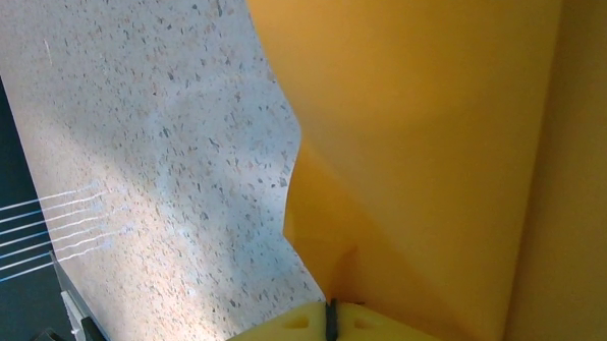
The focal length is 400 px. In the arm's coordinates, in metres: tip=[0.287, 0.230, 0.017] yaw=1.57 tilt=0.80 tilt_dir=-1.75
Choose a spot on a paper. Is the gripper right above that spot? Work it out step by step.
Paper: at (428, 111)
Going straight down, the gripper lands at: (361, 305)
Offset right in the picture ~ 0.015 m
Offset up in the picture ~ 0.050 m
Picture right, in the arm's axes = (cos(yaw), sin(yaw)) = (cos(1.57), sin(1.57)) = (0.001, 1.000)
Picture up, in the arm's axes = (-sin(yaw), cos(yaw)) = (-1.000, 0.001)
Move = offset right * picture right + offset up * picture up = 0.015 * (0.001, 1.000) + 0.050 * (-1.000, 0.001) = (-0.050, 0.015) m
Goal = tip + move = (0.287, 0.230) + (-0.050, 0.015) = (0.237, 0.245) m
Length of the move = sqrt((-0.050)**2 + 0.015**2) = 0.052 m
Lined up (within 0.02 m)? 0.052 >= 0.02, so no
